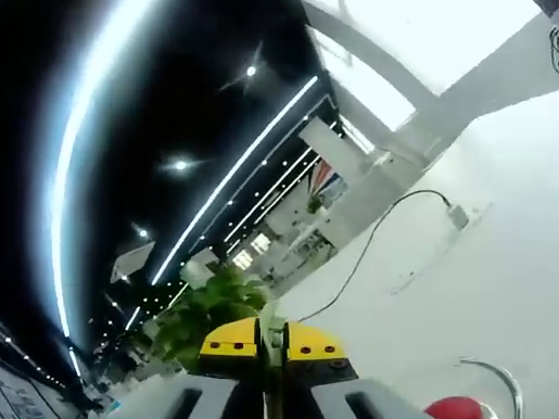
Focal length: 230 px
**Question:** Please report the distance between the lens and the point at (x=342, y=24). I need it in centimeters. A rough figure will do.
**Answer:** roughly 172cm

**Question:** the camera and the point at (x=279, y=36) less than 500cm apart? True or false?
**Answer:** true

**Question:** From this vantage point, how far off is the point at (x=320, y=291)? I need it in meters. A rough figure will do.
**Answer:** roughly 0.82m

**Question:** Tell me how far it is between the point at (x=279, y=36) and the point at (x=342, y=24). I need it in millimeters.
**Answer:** roughly 1084mm

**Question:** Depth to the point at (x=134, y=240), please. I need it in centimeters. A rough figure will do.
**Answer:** roughly 356cm

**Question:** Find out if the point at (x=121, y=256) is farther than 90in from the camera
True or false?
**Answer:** true

